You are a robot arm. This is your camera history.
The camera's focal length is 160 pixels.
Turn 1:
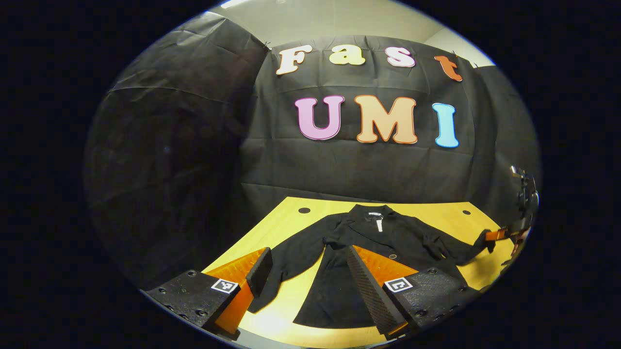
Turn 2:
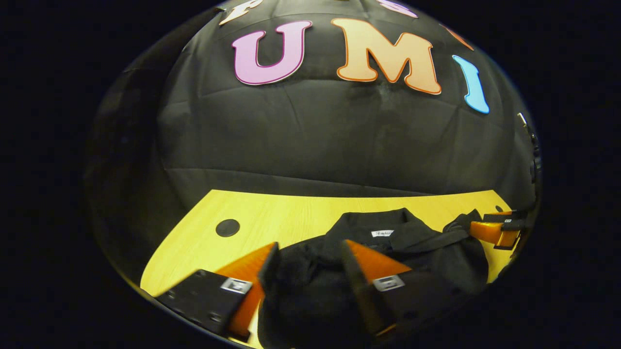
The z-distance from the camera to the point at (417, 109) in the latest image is 0.32 m.
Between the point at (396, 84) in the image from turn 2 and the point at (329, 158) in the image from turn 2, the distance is 0.33 m.
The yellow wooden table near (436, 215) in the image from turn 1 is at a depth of 0.49 m.
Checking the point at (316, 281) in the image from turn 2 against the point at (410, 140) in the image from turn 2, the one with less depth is the point at (316, 281) in the image from turn 2.
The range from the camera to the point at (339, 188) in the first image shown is 0.88 m.
